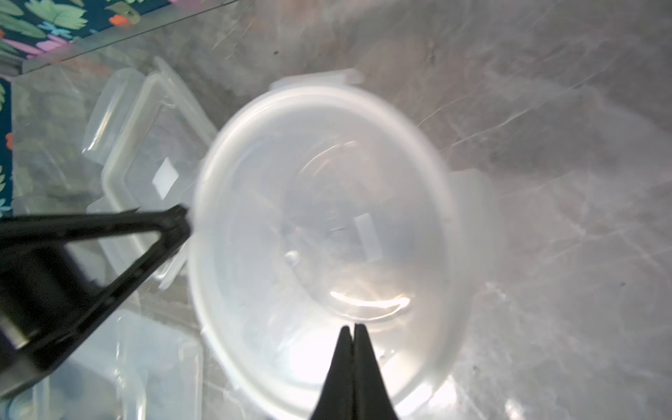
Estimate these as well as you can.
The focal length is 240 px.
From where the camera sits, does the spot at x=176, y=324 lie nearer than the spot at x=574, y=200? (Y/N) N
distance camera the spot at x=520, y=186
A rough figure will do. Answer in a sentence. It's 15 cm away.
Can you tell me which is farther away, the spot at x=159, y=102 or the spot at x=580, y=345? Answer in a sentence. That would be the spot at x=159, y=102.
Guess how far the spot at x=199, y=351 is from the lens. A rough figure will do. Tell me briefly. 26 cm or so.
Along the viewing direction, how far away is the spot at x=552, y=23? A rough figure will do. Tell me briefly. 15 cm or so.
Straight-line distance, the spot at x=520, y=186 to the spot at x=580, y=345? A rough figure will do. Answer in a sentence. The distance is about 10 cm.
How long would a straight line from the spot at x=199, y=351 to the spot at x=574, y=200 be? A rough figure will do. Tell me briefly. Somewhere around 36 cm.
